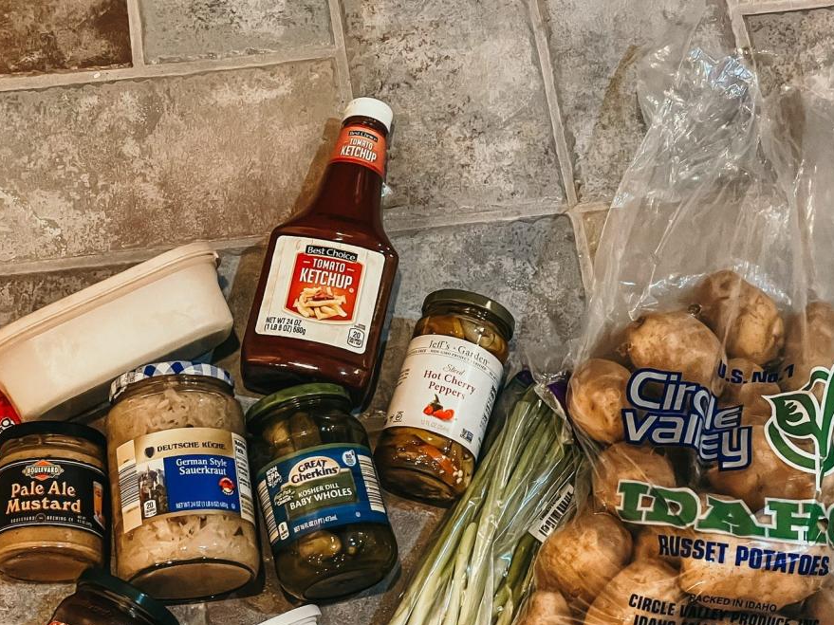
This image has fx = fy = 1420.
What's the overall length of the sauerkraut jar at column 181, row 482, in cm? A rough figure will do. Just the number. Answer: 15
What length does the ketchup bottle have, in cm? A rough figure will do. Just the number. Answer: 19
I'd like to know the width of the sauerkraut jar at column 181, row 482. Use cm. A rough figure will do. Just the number. Answer: 8
The sauerkraut jar at column 181, row 482 is how far from the camera, in cm? A rough figure will do. Just the number. Answer: 88
Measure the straight-line distance from the ketchup bottle at column 327, row 272 to the white plastic deli container at column 107, row 335. Use cm. A rough figure will do. Just the number. Answer: 15
open gripper how much for the ketchup bottle, in cm? A rough figure will do. Just the number. Answer: 8
